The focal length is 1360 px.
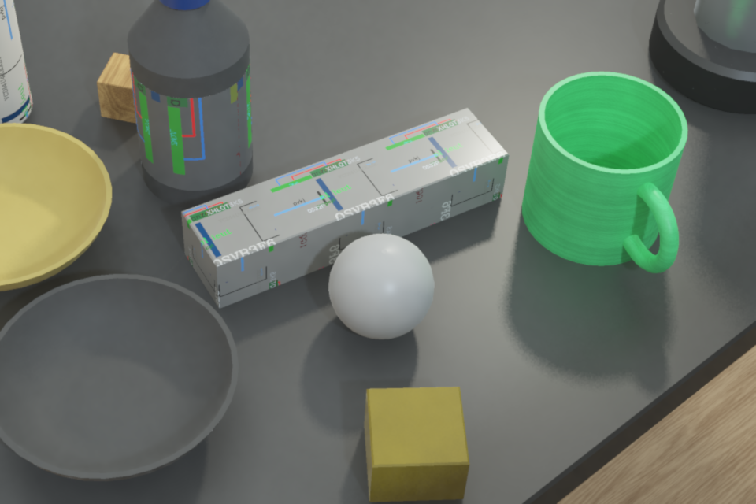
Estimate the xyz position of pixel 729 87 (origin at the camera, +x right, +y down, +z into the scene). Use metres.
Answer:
(0.223, -0.104, 0.859)

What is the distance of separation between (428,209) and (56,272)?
0.213 meters

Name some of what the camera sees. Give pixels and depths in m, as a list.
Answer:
- mug [602,198]: 0.744 m
- box [342,205]: 0.756 m

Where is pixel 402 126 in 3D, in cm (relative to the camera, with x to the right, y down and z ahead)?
(1.6, -7.9, 85.5)

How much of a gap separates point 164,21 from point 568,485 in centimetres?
32.3

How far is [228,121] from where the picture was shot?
0.760 metres

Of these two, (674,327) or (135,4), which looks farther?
(135,4)

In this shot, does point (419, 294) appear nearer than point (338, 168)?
Yes

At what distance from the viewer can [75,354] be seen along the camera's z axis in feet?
2.354

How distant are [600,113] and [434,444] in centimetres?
25.1

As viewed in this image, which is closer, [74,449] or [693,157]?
[74,449]

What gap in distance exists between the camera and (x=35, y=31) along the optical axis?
90.0cm

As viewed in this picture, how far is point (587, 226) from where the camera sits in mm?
762

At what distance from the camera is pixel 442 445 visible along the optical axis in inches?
25.90

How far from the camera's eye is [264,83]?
87.6 cm

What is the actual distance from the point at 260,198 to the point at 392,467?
0.607ft

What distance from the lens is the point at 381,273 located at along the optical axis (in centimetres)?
70.2

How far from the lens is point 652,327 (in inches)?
29.78
